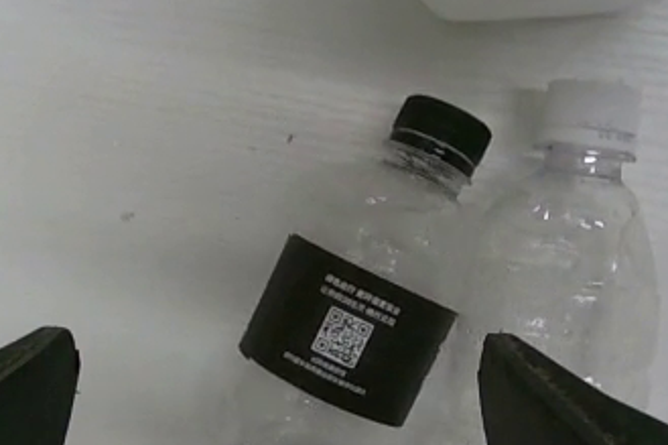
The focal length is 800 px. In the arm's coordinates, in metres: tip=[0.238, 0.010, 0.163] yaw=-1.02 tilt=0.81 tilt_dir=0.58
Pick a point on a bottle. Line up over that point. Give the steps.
Bottle: at (354, 313)
Where the gripper would land: (299, 290)
Error right in the picture ≈ 0.017 m
Error up in the picture ≈ -0.007 m
Picture right, in the arm's axes = (cos(yaw), sin(yaw)) = (cos(-1.02), sin(-1.02)) = (0.523, -0.852)
Picture up, in the arm's axes = (-sin(yaw), cos(yaw)) = (0.852, 0.523)
Move = error right · picture right + error up · picture up = 0.017 · (0.523, -0.852) + (-0.007) · (0.852, 0.523) = (0.003, -0.018) m
Goal = tip + move = (0.238, 0.010) + (0.003, -0.018) = (0.241, -0.008) m
Length of the move = √(0.003² + (-0.018)²) = 0.018 m
Lined up before moving (within 0.02 m)? 0.018 < 0.02, so yes
